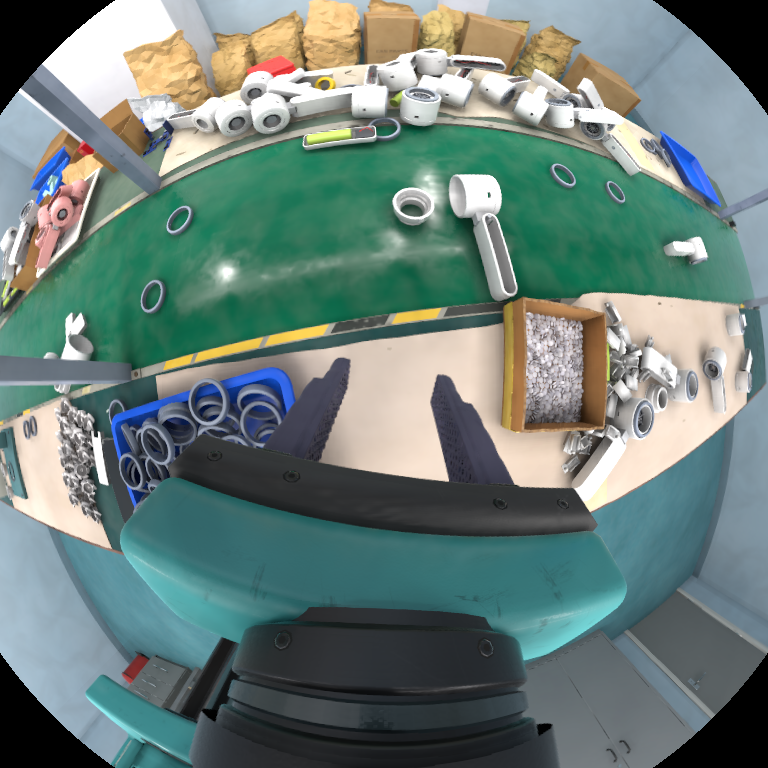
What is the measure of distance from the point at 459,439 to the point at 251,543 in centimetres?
10.3

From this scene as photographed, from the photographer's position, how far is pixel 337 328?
31.0 centimetres

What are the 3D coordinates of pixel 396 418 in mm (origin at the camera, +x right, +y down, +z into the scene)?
(14, 38, 311)

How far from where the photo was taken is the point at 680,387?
0.286 m

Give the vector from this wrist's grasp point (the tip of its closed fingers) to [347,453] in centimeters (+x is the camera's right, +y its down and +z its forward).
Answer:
(-4.7, 8.0, 10.2)

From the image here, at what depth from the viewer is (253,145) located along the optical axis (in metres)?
0.303

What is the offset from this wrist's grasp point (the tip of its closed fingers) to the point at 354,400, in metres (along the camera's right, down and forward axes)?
(-0.038, 0.020, 0.101)

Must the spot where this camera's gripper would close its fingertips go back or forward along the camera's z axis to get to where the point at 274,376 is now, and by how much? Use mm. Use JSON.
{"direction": "forward", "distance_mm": 59}

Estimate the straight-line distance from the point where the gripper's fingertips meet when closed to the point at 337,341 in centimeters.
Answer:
12.6

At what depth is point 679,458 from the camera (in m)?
0.328

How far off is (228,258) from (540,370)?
424 millimetres

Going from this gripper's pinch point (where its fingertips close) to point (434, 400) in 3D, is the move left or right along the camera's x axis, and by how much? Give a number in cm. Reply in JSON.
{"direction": "right", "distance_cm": 3.0}

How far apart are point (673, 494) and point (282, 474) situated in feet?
8.043

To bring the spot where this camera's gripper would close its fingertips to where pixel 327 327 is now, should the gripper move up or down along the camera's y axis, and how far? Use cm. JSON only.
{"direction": "up", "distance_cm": 6.2}

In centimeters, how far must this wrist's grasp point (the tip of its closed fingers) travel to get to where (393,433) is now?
11.8

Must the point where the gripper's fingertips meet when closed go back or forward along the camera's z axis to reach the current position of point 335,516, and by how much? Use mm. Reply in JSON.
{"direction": "back", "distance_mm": 148}

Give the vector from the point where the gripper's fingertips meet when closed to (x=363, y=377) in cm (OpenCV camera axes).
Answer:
(-2.8, -0.5, 10.1)

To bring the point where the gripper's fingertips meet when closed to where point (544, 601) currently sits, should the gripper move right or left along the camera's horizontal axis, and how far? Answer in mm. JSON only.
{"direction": "right", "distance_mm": 29}

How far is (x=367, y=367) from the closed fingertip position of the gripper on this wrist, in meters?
0.105

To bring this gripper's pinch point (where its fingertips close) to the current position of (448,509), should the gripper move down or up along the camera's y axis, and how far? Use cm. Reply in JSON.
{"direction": "down", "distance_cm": 3.5}
